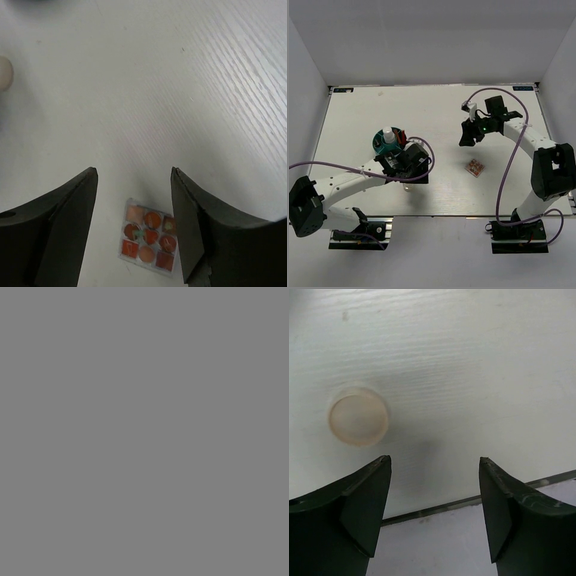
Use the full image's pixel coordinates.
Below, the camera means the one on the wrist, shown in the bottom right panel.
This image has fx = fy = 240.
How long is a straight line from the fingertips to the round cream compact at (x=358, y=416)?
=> 86 millimeters
